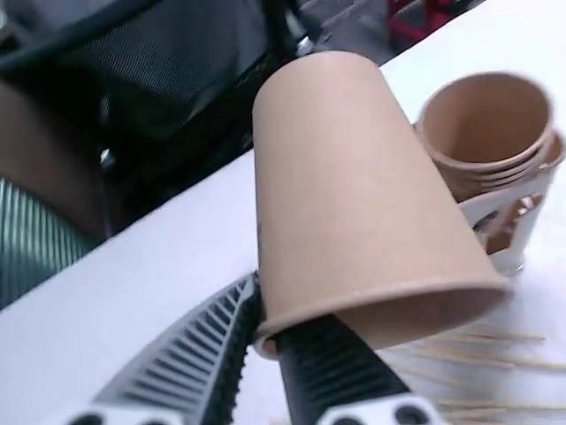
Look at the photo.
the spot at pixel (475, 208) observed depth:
25.1 cm
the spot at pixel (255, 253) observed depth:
47.6 cm
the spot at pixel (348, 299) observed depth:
9.5 cm
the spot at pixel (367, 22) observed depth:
175.8 cm
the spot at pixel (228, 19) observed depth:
71.8 cm
